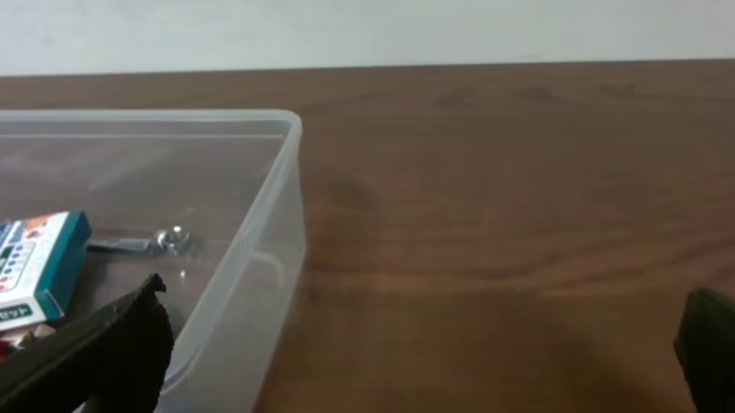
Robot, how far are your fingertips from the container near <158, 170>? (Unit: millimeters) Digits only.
291
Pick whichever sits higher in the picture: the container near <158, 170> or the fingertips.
the container near <158, 170>
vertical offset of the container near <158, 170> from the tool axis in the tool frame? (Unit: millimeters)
86 down
